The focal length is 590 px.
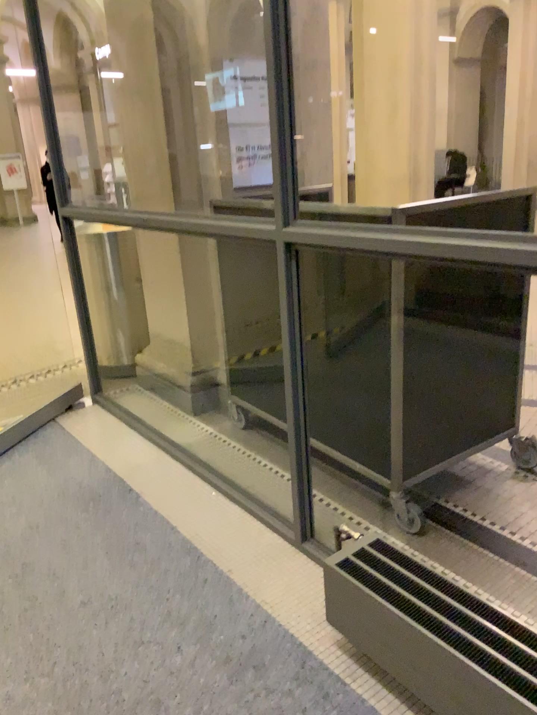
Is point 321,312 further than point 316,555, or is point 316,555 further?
point 321,312

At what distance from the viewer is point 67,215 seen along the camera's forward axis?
3312 millimetres

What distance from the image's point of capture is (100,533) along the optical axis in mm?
2287

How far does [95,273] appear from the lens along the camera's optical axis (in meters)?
3.83

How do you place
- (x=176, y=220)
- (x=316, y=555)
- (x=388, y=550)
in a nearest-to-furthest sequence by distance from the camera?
1. (x=388, y=550)
2. (x=316, y=555)
3. (x=176, y=220)

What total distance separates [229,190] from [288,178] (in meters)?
1.47

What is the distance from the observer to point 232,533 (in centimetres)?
223

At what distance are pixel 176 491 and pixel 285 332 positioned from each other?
3.16ft

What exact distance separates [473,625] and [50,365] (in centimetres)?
342

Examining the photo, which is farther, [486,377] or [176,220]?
[176,220]

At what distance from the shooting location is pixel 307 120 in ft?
12.0

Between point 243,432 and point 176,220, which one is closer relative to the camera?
point 176,220

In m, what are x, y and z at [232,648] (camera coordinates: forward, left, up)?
(1.71, 0.10, -0.86)

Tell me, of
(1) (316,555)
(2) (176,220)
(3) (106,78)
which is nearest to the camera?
(1) (316,555)

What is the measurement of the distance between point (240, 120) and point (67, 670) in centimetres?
251

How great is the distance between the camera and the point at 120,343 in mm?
3941

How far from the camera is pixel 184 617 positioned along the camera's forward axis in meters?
1.85

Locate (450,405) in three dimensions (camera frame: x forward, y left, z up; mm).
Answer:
(2320, -716, -217)

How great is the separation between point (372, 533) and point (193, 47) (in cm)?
246

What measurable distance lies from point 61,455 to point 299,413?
4.66 feet

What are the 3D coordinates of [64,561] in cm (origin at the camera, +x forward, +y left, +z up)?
(215, 73, -77)

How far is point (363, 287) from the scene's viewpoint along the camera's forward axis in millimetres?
2123

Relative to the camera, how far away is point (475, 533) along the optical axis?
7.08 ft
